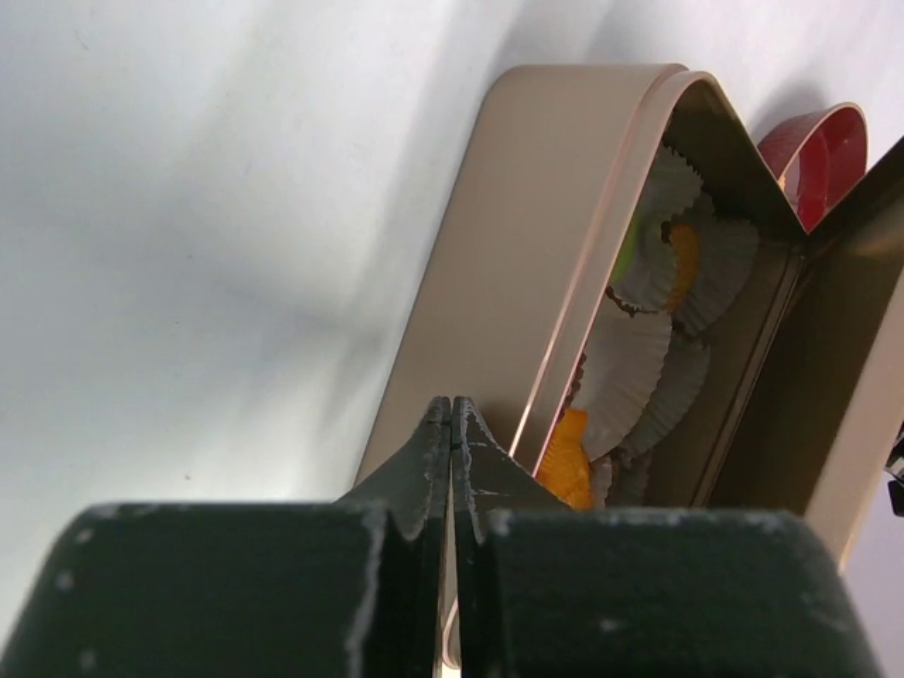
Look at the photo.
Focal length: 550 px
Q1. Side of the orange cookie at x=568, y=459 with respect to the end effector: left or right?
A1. right

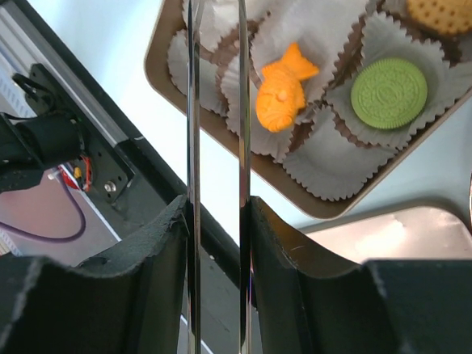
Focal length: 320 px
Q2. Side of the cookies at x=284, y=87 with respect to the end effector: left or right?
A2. right

